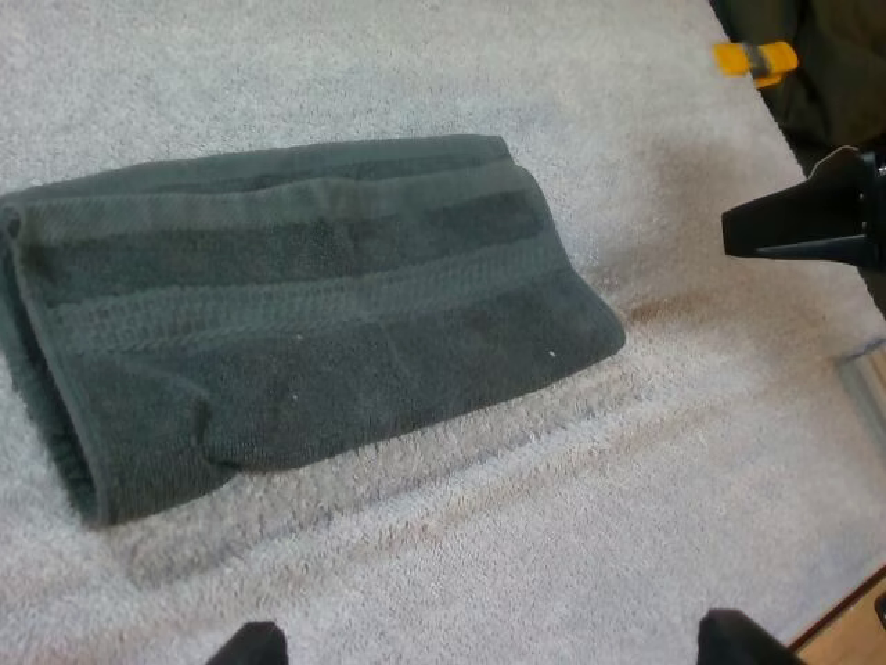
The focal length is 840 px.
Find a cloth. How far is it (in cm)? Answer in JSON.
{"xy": [216, 317], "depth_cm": 29.5}
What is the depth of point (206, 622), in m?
0.261
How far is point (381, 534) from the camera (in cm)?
30.1
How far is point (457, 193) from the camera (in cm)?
37.5
